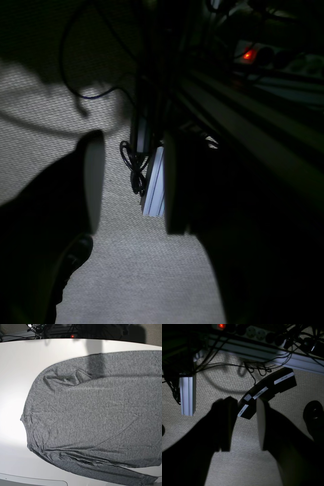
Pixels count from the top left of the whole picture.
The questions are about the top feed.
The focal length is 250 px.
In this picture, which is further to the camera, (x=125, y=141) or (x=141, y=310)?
(x=141, y=310)

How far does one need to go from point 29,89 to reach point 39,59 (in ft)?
0.25

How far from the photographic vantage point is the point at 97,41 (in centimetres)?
53.2

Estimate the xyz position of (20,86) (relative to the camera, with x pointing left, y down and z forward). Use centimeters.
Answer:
(33.9, -18.0, 55.9)

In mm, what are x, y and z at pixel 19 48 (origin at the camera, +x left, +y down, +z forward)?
(322, -256, 523)

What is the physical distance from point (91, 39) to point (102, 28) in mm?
32

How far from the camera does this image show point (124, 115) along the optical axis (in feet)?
2.00

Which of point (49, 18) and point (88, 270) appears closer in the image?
point (49, 18)

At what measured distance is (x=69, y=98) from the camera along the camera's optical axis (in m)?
0.58

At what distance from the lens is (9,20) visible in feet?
1.64

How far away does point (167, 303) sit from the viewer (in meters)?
0.97

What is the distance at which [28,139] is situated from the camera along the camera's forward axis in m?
0.61

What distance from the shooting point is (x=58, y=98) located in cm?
57.8

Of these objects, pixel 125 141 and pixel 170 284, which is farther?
pixel 170 284

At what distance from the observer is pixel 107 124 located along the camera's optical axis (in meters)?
0.62

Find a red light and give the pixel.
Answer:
(248,55)

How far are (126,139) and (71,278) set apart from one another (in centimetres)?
59.7

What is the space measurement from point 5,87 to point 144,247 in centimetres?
63.0
